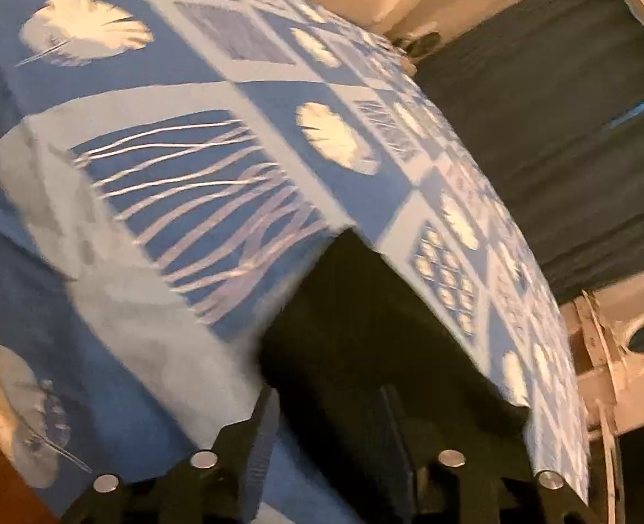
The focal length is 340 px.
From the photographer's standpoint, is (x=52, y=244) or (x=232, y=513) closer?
(x=232, y=513)

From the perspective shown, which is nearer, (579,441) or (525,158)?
(579,441)

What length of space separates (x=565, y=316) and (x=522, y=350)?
2.704m

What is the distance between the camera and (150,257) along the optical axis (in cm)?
16.9

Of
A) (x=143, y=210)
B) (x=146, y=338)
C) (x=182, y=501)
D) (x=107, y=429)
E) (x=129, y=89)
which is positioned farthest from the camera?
(x=129, y=89)

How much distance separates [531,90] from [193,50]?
3.134m

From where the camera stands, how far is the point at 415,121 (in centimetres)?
88.4

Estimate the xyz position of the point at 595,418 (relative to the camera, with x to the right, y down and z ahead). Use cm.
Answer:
(194.0, 100.5, 160.3)

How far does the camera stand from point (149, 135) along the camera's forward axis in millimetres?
212

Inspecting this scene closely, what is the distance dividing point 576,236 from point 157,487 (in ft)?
11.681

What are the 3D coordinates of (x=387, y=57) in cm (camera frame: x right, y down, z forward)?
(28.7, -94.2, 132.0)

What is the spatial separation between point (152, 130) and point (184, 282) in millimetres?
127

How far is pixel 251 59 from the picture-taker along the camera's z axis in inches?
15.37

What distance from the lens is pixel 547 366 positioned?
2.442ft

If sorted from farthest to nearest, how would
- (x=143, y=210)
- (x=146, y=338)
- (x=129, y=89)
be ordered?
(x=129, y=89), (x=143, y=210), (x=146, y=338)

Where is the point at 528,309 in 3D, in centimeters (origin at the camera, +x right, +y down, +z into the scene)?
(58.6, 11.6, 82.4)

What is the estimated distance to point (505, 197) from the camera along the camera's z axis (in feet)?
9.166

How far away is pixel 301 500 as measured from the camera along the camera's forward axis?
0.161 m

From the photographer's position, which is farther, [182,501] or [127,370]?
[127,370]

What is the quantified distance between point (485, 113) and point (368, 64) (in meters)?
2.268

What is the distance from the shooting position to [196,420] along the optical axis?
0.147 m

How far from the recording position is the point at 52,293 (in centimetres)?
12.8

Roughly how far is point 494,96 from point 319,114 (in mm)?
2891
